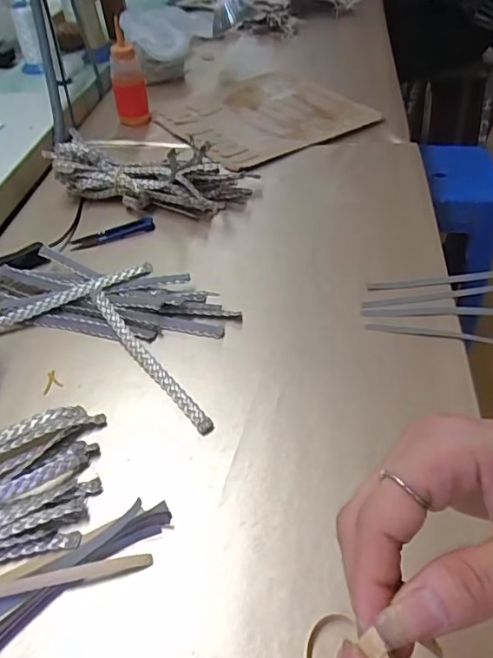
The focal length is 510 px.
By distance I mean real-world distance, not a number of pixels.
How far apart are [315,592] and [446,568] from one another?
18.8 centimetres

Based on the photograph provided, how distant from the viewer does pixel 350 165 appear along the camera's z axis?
0.701 m

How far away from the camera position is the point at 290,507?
0.366 metres

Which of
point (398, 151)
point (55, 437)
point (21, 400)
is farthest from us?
point (398, 151)

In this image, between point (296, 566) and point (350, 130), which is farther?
point (350, 130)

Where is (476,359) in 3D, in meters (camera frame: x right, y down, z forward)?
(0.560, 0.075, 1.238)

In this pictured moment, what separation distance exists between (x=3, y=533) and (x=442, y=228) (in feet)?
3.610

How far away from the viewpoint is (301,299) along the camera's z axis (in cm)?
52.2

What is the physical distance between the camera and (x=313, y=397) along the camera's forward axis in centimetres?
43.2

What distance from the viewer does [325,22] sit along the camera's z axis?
1.179 m

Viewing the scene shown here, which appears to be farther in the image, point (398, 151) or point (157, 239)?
point (398, 151)

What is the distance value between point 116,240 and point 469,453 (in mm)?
504

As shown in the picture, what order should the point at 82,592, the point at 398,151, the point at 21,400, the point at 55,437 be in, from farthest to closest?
the point at 398,151 > the point at 21,400 > the point at 55,437 > the point at 82,592

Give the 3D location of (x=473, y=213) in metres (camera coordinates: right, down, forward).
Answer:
(0.503, -0.257, 1.126)

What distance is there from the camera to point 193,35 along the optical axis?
106.6cm

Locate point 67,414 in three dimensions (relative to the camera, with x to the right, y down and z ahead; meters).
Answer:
(-0.150, 0.071, 0.424)

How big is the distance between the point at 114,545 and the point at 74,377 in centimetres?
17.1

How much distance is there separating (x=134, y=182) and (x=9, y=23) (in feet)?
1.951

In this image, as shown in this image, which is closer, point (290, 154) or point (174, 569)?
point (174, 569)

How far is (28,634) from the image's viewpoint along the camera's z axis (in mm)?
318

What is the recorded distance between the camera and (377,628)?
16.0cm

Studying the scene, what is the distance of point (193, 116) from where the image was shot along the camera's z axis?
826 mm

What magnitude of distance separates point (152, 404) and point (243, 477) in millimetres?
105
